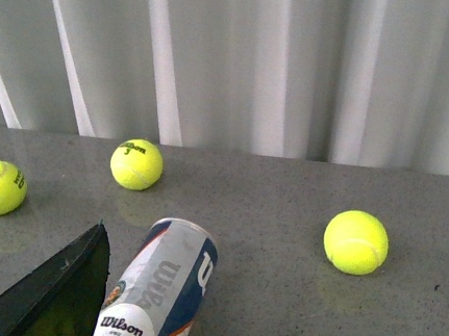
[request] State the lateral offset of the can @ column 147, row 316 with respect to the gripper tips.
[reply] Estimate: 81 mm to the left.
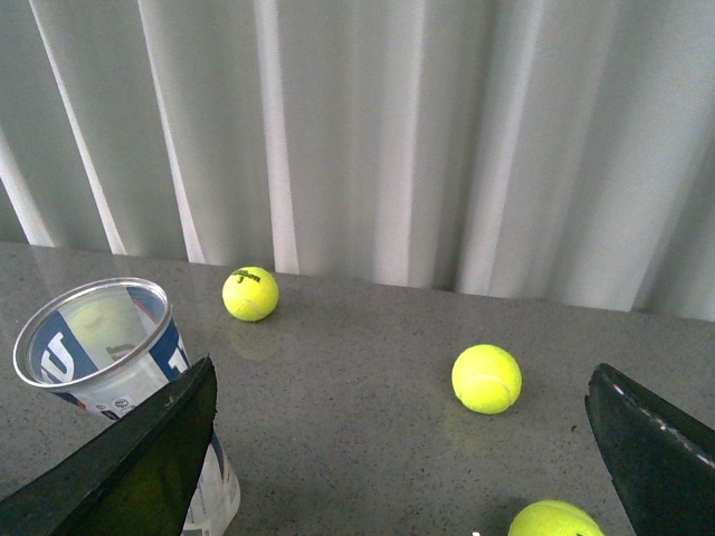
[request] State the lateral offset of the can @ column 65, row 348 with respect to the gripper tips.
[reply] Estimate: 168 mm to the left.
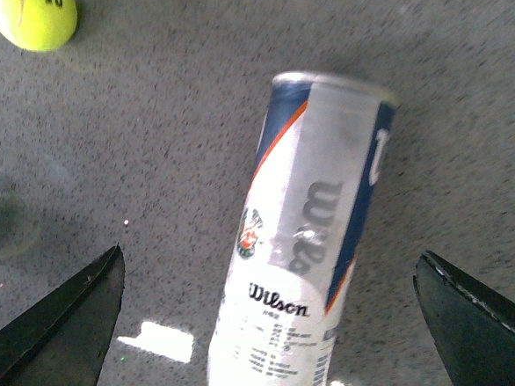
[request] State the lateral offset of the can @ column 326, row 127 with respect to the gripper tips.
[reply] Estimate: 39 mm to the right.
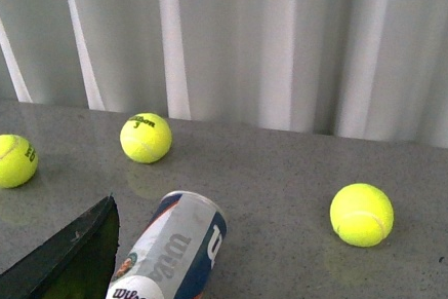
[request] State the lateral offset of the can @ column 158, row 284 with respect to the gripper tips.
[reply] Estimate: 80 mm to the left.
